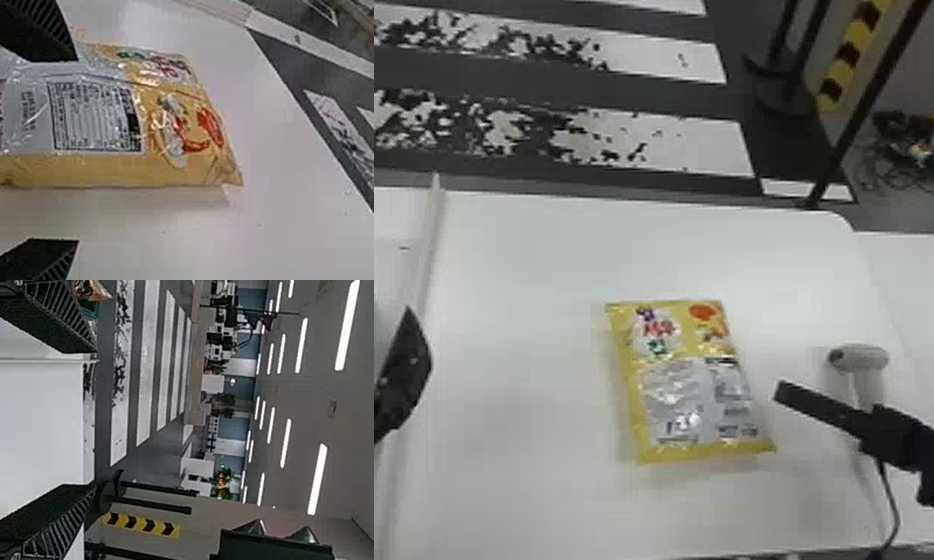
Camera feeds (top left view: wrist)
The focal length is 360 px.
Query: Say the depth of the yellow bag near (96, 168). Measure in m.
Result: 0.261 meters.
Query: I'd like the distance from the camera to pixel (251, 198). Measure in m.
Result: 0.373 meters.
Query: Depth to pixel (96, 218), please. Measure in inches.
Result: 10.6 inches.
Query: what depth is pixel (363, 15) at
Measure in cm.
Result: 722.4 centimeters.
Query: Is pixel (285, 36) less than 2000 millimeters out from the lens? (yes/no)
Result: No.
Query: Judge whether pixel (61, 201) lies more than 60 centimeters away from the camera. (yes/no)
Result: No.
